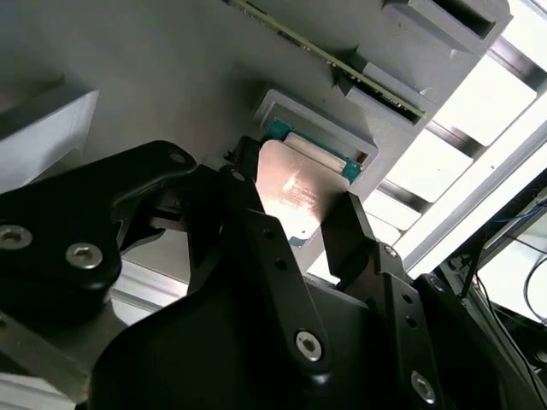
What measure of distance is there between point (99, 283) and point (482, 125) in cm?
18.0

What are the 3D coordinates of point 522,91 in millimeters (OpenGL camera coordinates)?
(118, 52, -157)

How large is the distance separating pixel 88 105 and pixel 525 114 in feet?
0.680

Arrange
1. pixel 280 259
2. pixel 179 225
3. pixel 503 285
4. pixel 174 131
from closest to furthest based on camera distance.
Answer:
pixel 280 259 < pixel 179 225 < pixel 174 131 < pixel 503 285

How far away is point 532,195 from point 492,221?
127 mm

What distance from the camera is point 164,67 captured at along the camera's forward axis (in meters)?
0.147

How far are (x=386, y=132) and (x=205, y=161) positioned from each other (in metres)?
0.090

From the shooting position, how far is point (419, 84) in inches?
5.87

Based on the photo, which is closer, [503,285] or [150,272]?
[150,272]

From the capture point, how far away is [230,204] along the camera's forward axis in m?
0.095

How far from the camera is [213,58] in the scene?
145mm

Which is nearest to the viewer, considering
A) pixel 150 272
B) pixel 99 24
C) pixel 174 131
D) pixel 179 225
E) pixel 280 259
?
pixel 280 259

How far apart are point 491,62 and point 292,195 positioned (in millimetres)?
108

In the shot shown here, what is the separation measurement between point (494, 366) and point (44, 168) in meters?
0.171

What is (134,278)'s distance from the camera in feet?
0.741

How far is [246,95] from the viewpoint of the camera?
0.502ft

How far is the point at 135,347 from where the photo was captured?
5.6 centimetres

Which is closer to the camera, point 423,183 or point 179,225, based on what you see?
point 179,225

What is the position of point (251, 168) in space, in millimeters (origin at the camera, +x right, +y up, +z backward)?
(-7, 12, -122)

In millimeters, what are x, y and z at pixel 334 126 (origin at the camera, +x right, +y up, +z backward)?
(27, 34, -149)

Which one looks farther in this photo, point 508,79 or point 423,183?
point 423,183

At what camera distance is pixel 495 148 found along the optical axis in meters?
0.173

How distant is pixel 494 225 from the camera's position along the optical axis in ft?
3.252
